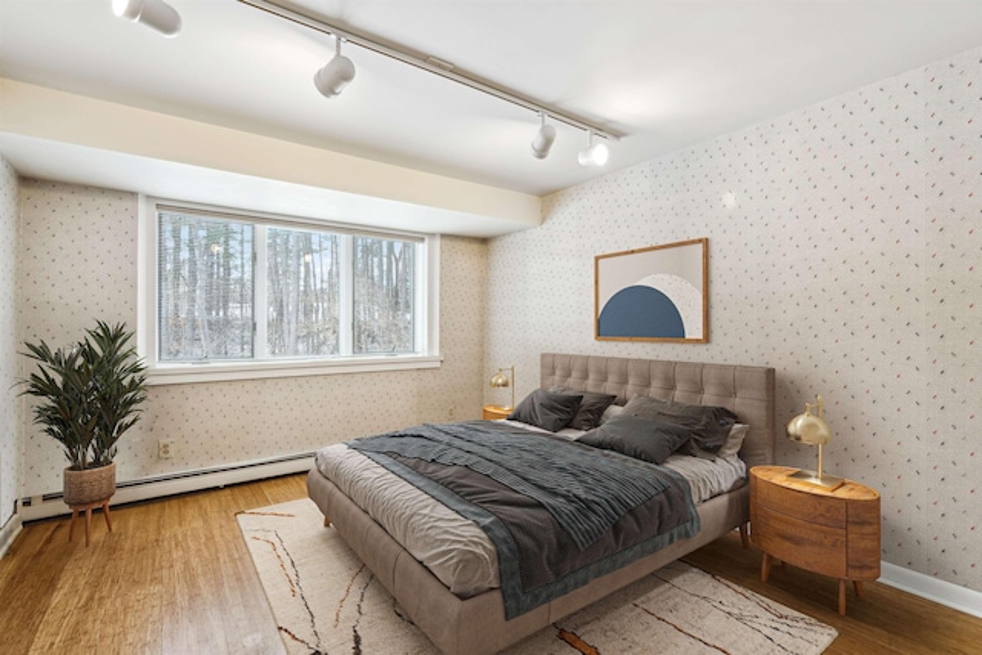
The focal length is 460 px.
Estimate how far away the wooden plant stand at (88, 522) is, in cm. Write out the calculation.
Edges: (87, 504), (87, 545)
True size: about 26.2 cm
Size in pixels = 545 - 504 = 41 px
Distance = focal length * true size / size in pixels = 460 * 26.2 / 41 = 294.0 cm
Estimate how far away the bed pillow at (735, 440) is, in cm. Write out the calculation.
Edges: (743, 423), (725, 457)
True size: about 24.0 cm
Size in pixels = sqrt((743 - 725)^2 + (457 - 423)^2) = 38 px
Distance = focal length * true size / size in pixels = 460 * 24.0 / 38 = 290.5 cm
